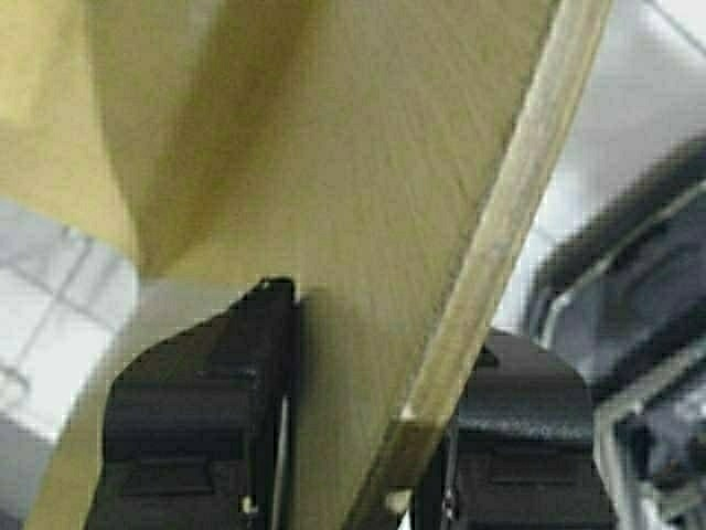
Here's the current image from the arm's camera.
So how far away from us is pixel (x=617, y=59) in this picture? A rough figure will do. Don't use digits.
thirty-one inches
So how far away from us is pixel (x=664, y=60) in this picture? A rough figure will do. Don't use digits.
thirty-one inches
So how far away from us is pixel (x=663, y=130) in this picture? A rough figure will do. Don't use digits.
thirty-three inches
So how far away from us is pixel (x=623, y=163) in this picture? A rough figure will do. Don't use digits.
thirty-four inches
